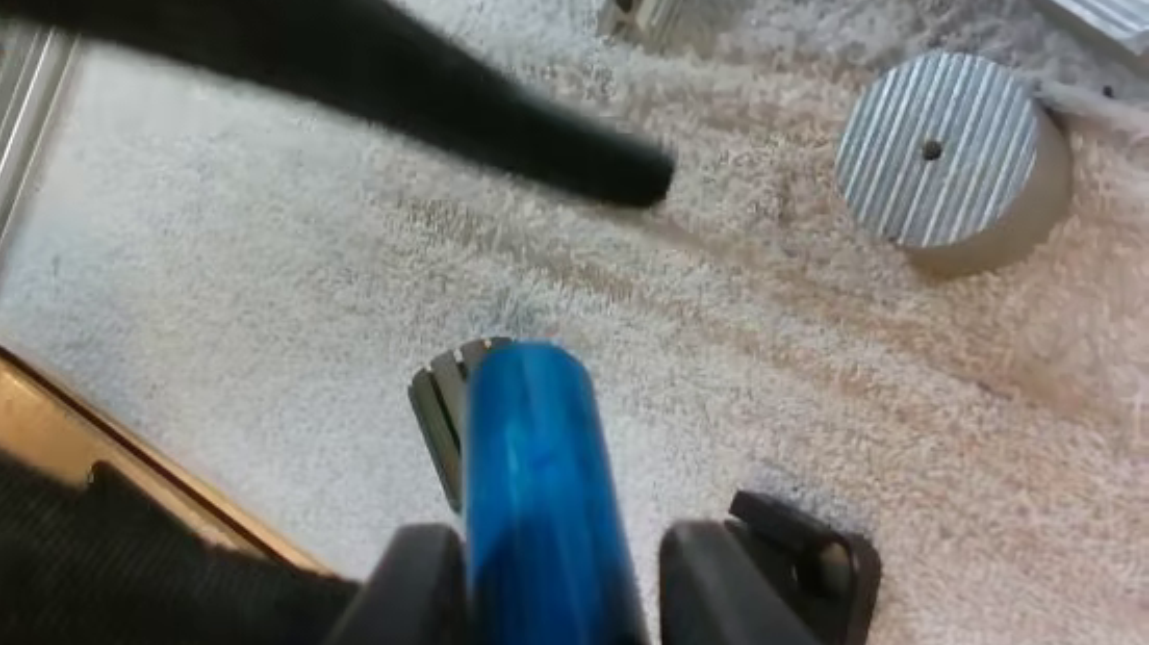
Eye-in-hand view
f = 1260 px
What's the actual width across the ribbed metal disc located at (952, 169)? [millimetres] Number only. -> 55
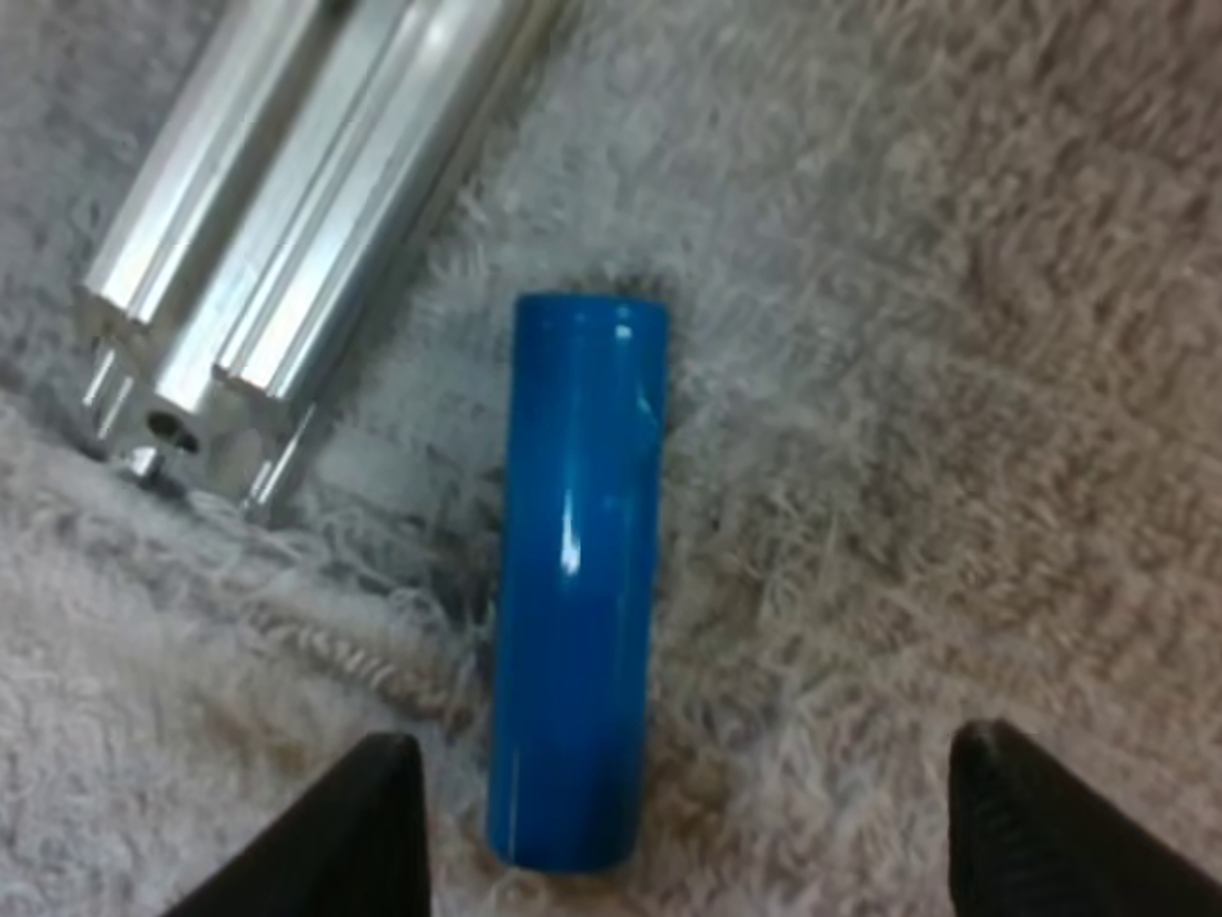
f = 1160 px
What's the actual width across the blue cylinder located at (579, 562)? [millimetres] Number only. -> 17
